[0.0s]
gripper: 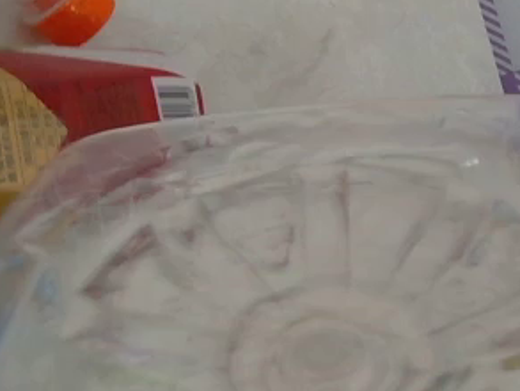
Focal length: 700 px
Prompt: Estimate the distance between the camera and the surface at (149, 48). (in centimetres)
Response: 32.3

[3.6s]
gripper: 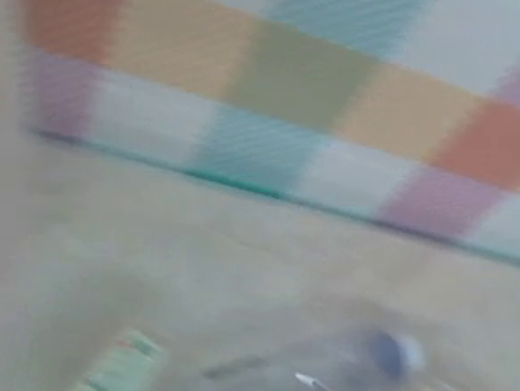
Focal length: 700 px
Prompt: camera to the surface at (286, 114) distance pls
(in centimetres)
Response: 52.5

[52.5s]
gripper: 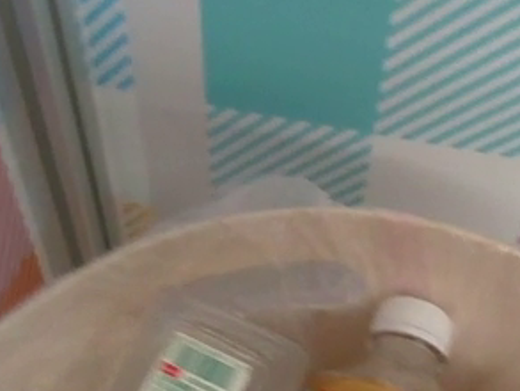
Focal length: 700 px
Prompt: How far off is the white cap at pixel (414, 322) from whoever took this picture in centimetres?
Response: 25.5

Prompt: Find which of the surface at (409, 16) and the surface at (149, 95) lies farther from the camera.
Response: surface at (149, 95)

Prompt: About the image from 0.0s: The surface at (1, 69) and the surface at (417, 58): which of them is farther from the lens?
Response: surface at (417, 58)

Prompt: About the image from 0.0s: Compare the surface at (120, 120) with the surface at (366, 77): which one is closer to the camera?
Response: surface at (120, 120)

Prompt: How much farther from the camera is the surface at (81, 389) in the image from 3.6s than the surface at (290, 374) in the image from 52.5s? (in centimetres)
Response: 16.5

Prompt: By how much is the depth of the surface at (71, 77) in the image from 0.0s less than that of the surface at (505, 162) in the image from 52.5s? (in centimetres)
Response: 12.4

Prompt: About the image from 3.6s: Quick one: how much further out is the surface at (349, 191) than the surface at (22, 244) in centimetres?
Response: 10.7

